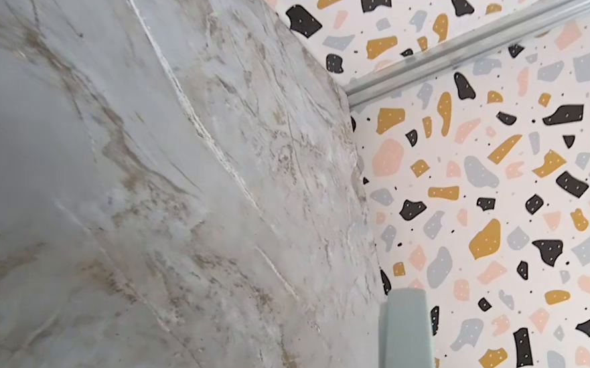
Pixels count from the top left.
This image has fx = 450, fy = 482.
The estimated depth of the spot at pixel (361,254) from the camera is 58.3 cm.
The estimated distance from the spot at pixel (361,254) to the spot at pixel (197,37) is 30.0 cm.
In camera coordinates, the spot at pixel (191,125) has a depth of 36.8 cm.
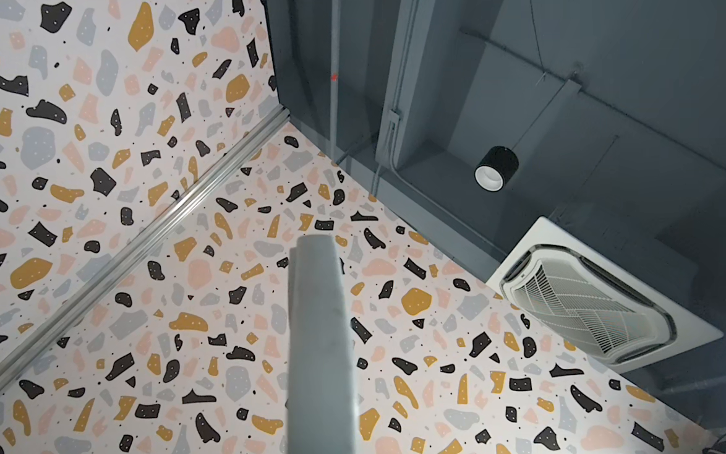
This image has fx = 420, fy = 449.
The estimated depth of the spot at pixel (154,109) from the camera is 70.2 cm.
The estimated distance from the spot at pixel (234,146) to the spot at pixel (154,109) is 24.8 cm.
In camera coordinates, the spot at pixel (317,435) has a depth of 6.3 cm.
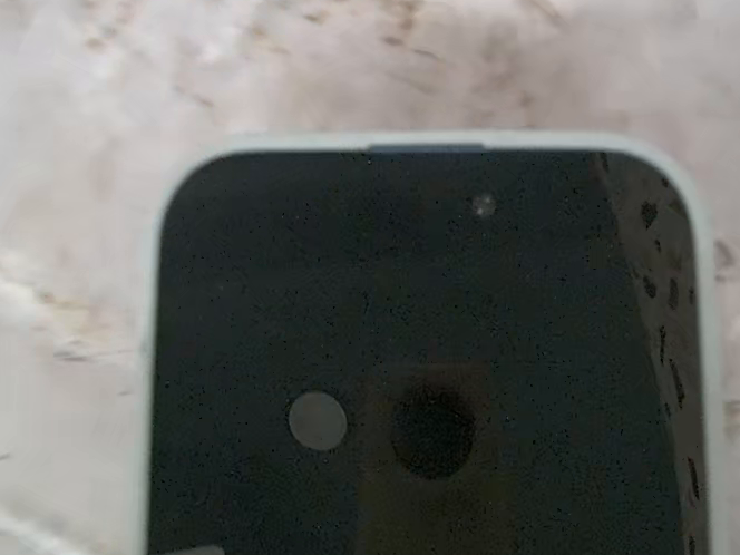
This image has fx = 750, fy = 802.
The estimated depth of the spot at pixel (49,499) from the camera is 14.0 cm.
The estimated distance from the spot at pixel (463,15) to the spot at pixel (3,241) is 9.8 cm.
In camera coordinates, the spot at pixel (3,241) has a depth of 15.2 cm.
